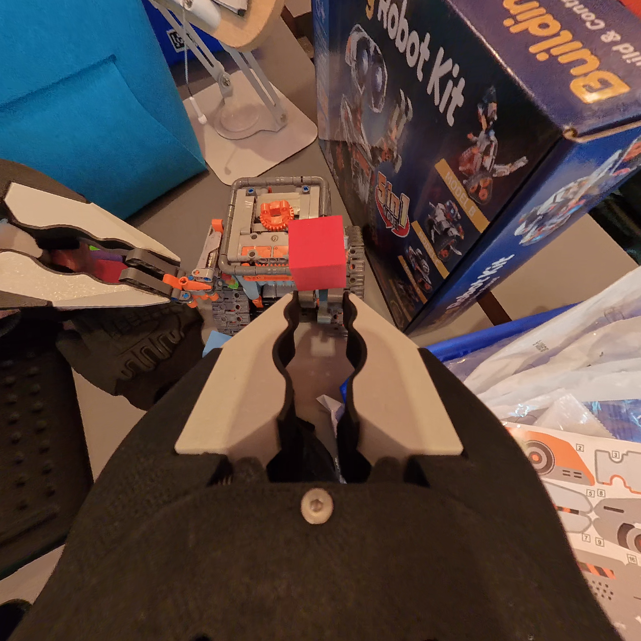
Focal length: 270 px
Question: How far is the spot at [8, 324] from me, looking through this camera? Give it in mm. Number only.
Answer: 258

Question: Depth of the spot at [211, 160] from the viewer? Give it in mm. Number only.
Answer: 408

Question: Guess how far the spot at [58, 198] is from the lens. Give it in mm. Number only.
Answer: 177

